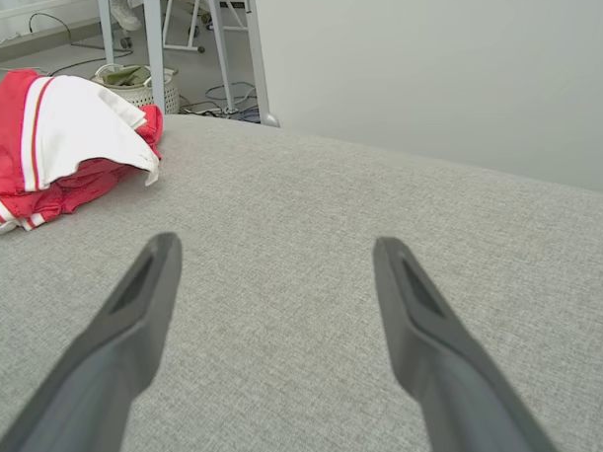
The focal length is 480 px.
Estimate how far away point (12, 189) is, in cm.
38.1
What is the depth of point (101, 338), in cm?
7.9
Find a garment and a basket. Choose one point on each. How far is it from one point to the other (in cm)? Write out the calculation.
Garment: at (65, 138), depth: about 38.0 cm
Basket: at (113, 69), depth: about 166.3 cm
Offset in the image plane: about 54.1 cm
Depth offset = 166.3 - 38.0 = 128.3 cm
Total distance = sqrt(offset in the image plane^2 + depth offset^2) = sqrt(54.1^2 + 128.3^2) = 139.2 cm
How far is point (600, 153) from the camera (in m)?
0.521
